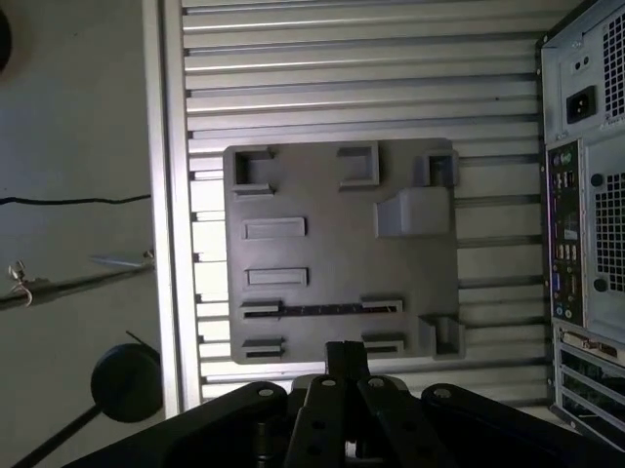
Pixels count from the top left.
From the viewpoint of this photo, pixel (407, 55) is 366 millimetres away.
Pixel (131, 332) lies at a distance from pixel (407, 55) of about 1127 millimetres.
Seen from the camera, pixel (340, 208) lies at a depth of 362 millimetres.
